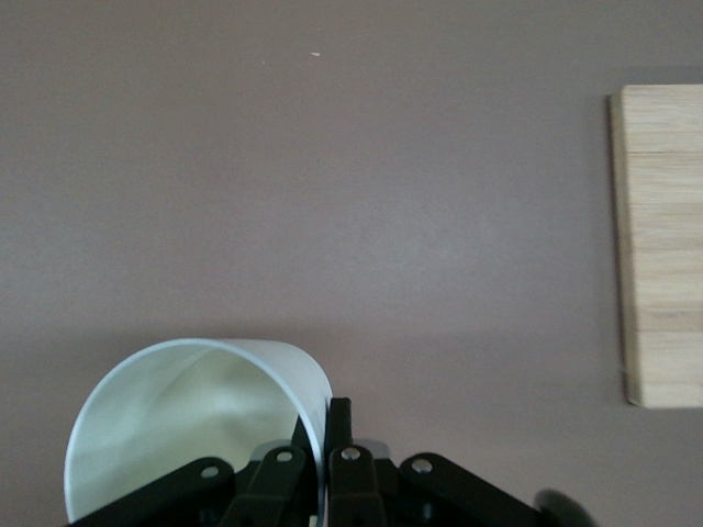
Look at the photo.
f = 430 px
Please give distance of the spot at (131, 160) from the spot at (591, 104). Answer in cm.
34.9
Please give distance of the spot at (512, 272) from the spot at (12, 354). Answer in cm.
36.1
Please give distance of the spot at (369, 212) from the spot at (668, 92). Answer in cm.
24.0
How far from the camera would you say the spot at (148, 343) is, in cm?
30.0
